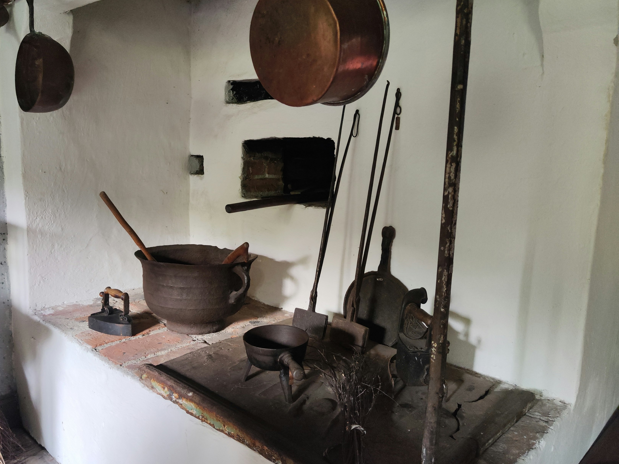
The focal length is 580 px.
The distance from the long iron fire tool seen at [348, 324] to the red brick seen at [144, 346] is 0.7m.
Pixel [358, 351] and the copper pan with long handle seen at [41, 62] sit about 1.4m from each other.
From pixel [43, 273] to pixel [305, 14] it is 1.5m.
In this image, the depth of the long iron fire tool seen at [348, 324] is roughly 1.9m.
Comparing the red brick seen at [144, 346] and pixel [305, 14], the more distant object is the red brick seen at [144, 346].
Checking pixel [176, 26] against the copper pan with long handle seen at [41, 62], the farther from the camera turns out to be pixel [176, 26].
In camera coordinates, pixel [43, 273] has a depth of 2.2m.
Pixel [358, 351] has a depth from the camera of 1.8m.
